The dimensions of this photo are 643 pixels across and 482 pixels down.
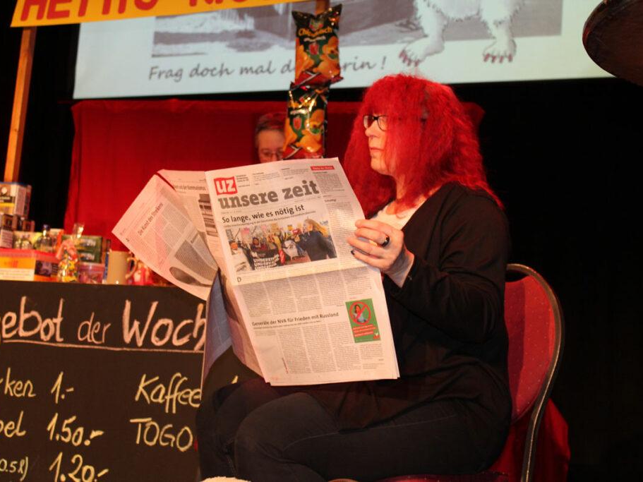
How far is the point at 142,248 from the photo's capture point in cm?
155

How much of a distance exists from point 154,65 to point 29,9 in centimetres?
134

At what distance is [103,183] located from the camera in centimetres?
364

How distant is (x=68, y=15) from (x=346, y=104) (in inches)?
49.4

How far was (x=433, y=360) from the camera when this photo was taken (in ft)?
3.94

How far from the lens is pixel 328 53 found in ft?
6.38

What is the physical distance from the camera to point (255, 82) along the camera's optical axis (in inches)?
147

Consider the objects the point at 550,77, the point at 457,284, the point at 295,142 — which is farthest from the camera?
the point at 550,77

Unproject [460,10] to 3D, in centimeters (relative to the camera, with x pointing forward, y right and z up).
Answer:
(332, 62, 102)

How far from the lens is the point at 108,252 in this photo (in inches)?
85.6

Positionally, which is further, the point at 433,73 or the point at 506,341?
the point at 433,73

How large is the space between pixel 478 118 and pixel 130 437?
2.04 meters

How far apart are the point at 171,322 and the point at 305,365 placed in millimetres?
744

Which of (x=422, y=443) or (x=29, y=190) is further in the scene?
(x=29, y=190)

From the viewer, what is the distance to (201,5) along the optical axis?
240cm

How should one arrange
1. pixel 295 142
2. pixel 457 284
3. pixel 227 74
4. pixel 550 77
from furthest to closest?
pixel 227 74, pixel 550 77, pixel 295 142, pixel 457 284

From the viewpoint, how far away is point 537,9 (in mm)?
3220

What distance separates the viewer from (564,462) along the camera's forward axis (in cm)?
192

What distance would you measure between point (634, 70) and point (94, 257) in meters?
1.55

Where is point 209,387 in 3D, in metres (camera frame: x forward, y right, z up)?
(1.82, -0.27, -0.36)

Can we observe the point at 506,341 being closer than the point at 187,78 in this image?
Yes

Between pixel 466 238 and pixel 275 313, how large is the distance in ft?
1.09

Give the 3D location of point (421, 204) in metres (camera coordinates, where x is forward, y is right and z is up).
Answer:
(1.37, 0.18, 0.07)
